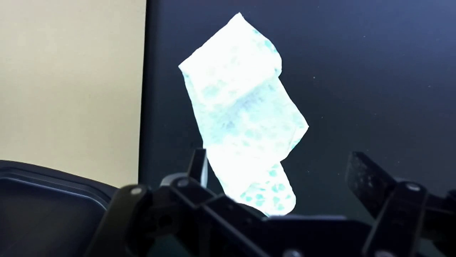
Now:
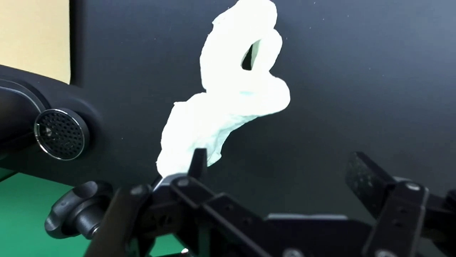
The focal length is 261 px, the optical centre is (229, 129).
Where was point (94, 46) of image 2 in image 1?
[160, 166]
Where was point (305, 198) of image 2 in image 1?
out of view
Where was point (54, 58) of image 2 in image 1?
[124, 174]
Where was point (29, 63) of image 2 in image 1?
[101, 176]
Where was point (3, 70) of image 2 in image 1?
[76, 178]
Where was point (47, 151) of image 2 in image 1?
hidden
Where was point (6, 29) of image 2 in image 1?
[81, 150]
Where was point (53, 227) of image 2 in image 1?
out of view
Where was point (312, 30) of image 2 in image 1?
hidden
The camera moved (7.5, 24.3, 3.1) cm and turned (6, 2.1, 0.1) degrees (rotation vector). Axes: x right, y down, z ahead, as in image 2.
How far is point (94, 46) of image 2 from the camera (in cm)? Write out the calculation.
In image 1: (160, 166)
Lens distortion: small
With the camera's turn undone = (160, 166) rotated by (-6, -2.1, -0.1) degrees = (148, 195)
Disparity in y = 195 - 46 = 149 px
Pixels from centre = 195 - 129 = 66 px
Depth = (focal length × move down - pixels from centre × move ahead) / disparity = (261 × 24.3 - 66 × 3.1) / 149 = (6342.3 - 204.6) / 149 = 6137.7 / 149 = 41.2 cm
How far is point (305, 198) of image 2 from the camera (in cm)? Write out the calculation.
In image 1: out of view, so can't triangulate
Depth ≈ 45.6 cm
